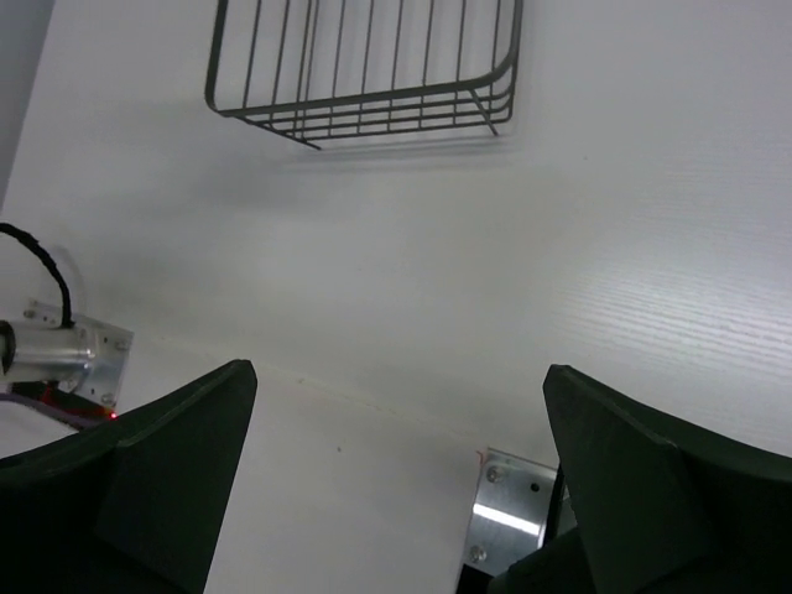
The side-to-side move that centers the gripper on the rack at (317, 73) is 8.0 centimeters to the left.
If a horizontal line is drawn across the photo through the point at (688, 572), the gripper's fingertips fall above it.
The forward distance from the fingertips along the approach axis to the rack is 40.7 centimeters.
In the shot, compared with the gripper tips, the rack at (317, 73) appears higher.
